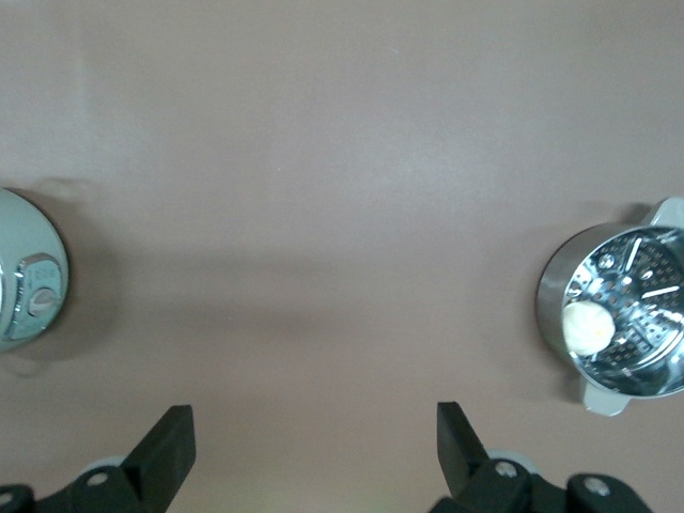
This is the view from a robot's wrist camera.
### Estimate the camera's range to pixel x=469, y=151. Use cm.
59.7cm.

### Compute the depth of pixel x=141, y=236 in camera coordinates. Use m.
0.629m.

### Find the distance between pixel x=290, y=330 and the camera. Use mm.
641mm.

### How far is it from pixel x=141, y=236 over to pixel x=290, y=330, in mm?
269mm.

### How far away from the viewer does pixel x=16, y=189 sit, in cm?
62.4cm.

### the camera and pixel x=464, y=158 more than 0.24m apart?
Yes.

